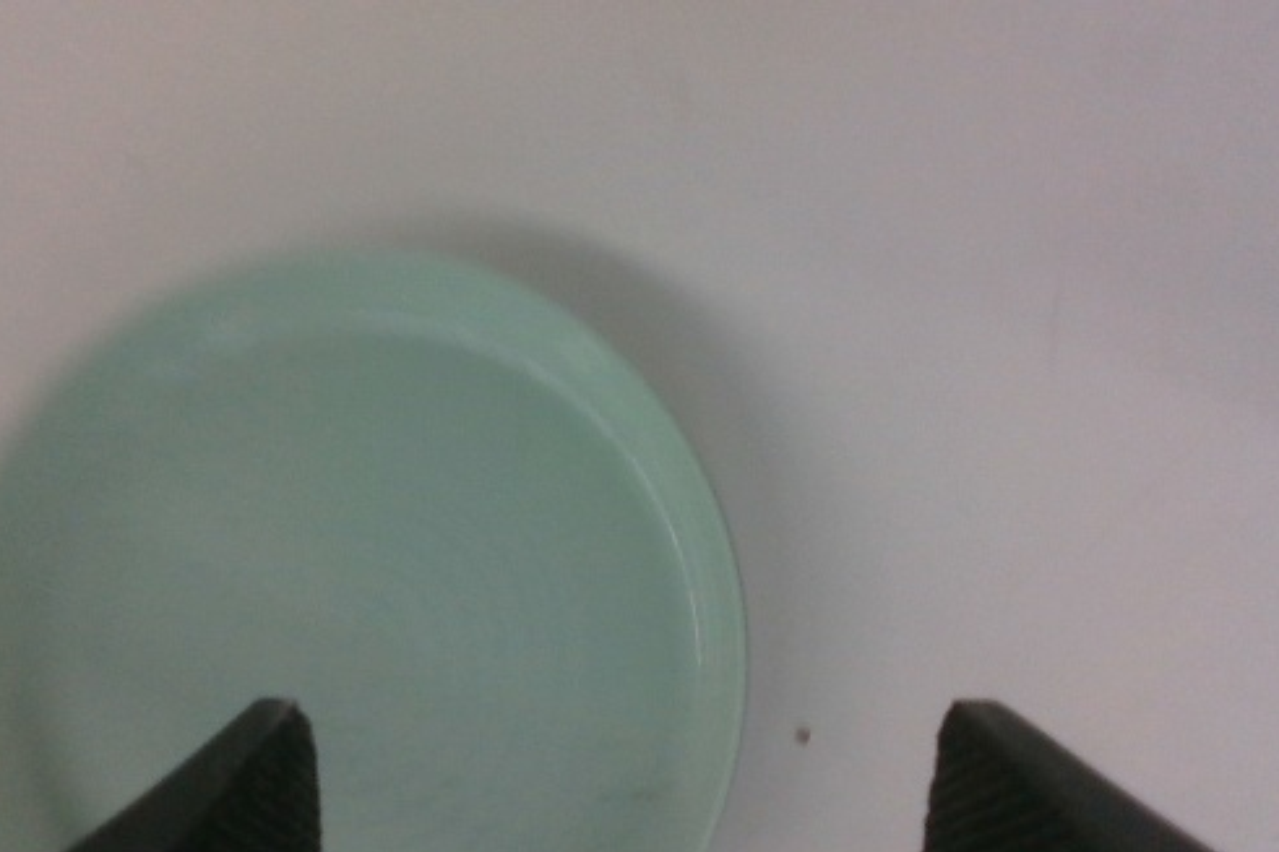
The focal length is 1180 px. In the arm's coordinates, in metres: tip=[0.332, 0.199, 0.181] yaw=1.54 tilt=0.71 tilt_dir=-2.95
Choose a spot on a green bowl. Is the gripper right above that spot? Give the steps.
Green bowl: pixel (339, 600)
Going straight down, the gripper lands at: (721, 836)
Gap right in the image ≈ -0.092 m
Gap up in the image ≈ 0.056 m
Image right, in the arm's axes = (cos(yaw), sin(yaw)) = (cos(1.54), sin(1.54)) = (0.031, 1.000)
Image up, in the arm's axes = (-sin(yaw), cos(yaw)) = (-1.000, 0.031)
Move = gap right × image right + gap up × image up = -0.092 × (0.031, 1.000) + 0.056 × (-1.000, 0.031) = (-0.059, -0.090) m
Goal = tip + move = (0.332, 0.199) + (-0.059, -0.090) = (0.273, 0.109) m
Length of the move = √((-0.059)² + (-0.090)²) = 0.108 m
Lined up (within 0.02 m)? 0.108 ≥ 0.02, so no
